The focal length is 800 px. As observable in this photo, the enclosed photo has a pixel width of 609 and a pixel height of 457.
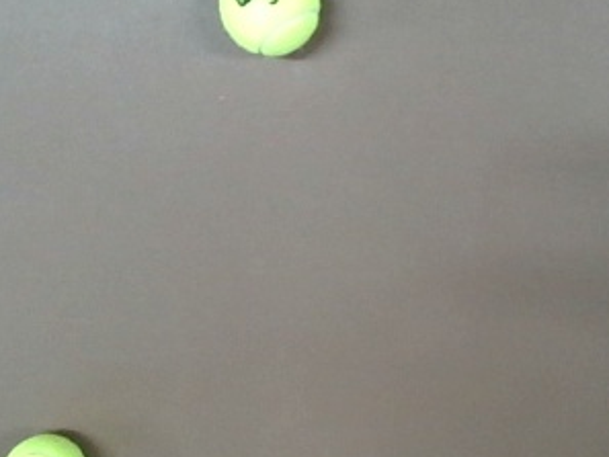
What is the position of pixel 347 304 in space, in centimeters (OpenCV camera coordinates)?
(3.5, 6.0, 63.4)

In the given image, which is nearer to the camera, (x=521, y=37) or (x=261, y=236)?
(x=521, y=37)

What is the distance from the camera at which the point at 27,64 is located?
620mm

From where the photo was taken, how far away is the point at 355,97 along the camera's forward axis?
0.596 metres

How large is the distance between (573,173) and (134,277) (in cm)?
35.4

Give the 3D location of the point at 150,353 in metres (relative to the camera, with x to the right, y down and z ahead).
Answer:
(-0.126, 0.103, 0.665)

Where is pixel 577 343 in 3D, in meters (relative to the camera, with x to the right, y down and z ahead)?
(0.217, 0.091, 0.619)

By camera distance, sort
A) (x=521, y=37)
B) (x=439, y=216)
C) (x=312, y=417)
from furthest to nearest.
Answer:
(x=312, y=417), (x=439, y=216), (x=521, y=37)

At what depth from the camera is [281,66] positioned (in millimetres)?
598

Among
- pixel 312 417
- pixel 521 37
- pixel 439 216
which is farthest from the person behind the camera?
pixel 312 417

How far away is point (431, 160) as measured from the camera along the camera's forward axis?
600 mm

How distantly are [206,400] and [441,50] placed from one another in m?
0.342

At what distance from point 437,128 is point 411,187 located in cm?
5.0

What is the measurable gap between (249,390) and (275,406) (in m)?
0.026

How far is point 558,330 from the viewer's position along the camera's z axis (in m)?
0.618

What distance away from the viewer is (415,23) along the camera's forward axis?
0.578 m

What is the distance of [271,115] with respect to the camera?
607 mm

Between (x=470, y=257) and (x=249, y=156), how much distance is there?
0.188m

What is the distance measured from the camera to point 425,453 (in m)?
0.656

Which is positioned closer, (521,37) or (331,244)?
(521,37)

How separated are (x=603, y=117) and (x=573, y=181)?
2.05 inches

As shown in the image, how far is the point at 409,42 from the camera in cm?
58.2
